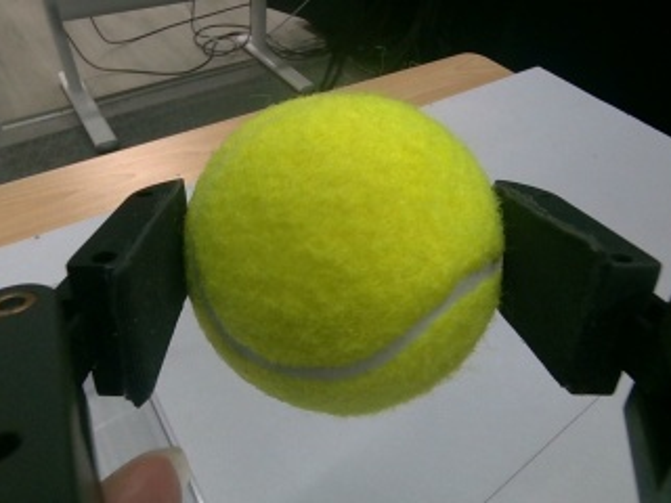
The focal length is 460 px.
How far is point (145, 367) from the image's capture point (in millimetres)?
74

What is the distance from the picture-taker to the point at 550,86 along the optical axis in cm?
57.2

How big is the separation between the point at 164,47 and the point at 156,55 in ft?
0.316

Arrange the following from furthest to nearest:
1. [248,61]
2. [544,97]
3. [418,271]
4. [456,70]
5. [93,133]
[248,61] → [93,133] → [456,70] → [544,97] → [418,271]

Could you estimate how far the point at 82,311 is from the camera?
0.223ft

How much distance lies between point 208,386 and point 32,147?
1.551 meters

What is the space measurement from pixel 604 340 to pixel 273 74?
206.7 centimetres

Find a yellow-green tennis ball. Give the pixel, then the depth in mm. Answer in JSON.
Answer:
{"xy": [344, 252], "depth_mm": 65}

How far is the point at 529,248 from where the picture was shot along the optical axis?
0.285ft

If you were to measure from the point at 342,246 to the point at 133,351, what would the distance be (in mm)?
38

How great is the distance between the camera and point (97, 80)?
1768 mm

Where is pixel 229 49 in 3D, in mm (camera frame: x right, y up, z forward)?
(-492, 938, 2077)

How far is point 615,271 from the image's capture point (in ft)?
0.232

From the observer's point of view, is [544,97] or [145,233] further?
[544,97]

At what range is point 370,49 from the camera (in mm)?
1940

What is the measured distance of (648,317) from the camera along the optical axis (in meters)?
0.075

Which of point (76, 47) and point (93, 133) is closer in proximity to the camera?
point (93, 133)

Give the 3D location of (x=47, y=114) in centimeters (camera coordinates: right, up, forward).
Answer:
(-103.9, 49.5, 156.9)
